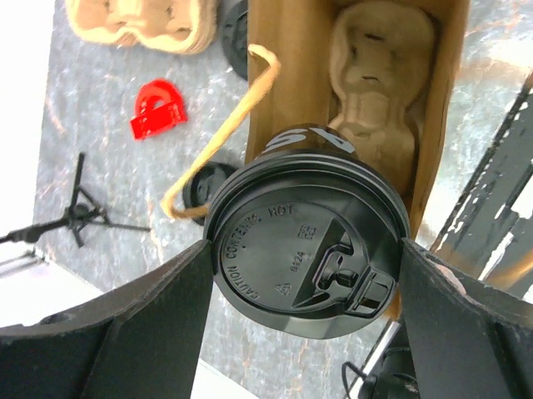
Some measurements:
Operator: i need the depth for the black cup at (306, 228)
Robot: The black cup at (306, 228) has a depth from the camera of 14.2 centimeters.
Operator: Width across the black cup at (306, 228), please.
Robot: The real-world width of the black cup at (306, 228) is close to 8.1 centimeters.
